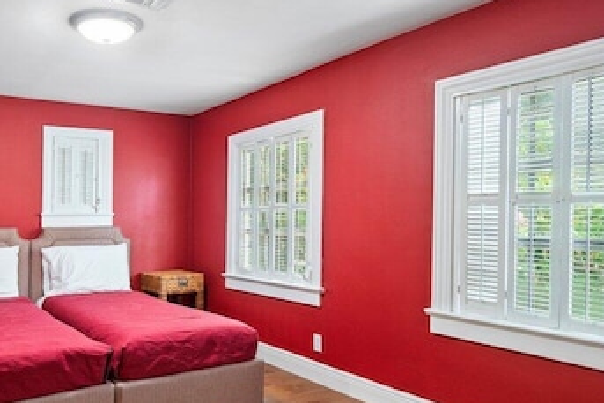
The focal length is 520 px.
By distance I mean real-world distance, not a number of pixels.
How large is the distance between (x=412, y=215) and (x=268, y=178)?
5.12 ft

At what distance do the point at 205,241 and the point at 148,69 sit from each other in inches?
80.0

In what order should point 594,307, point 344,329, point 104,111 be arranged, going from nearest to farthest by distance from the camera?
point 594,307 → point 344,329 → point 104,111

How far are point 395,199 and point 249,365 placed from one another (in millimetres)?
1403

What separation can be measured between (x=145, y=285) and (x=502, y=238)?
343cm

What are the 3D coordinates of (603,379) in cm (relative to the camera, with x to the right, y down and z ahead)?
(131, 80, 254)

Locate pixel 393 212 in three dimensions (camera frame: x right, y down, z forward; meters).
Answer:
(0.56, 0.08, 3.48)

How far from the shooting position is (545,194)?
2799 millimetres

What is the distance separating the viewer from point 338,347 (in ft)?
12.4

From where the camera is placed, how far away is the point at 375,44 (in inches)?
143

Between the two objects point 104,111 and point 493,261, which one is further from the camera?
point 104,111

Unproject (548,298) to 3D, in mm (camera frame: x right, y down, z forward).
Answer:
(1174, 484, 2776)

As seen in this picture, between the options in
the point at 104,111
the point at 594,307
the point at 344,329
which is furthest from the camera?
the point at 104,111

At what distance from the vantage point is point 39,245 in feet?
14.4

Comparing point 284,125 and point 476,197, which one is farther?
point 284,125

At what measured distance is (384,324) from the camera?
3.49 m

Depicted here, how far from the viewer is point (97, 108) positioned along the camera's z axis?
4909 millimetres

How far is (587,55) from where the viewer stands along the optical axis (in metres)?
2.66

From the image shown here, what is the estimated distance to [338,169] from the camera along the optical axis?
153 inches

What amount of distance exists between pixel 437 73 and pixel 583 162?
0.97 metres

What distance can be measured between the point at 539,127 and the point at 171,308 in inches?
99.6

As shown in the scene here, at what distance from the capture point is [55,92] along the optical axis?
4.38m

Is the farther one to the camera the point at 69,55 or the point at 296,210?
the point at 296,210
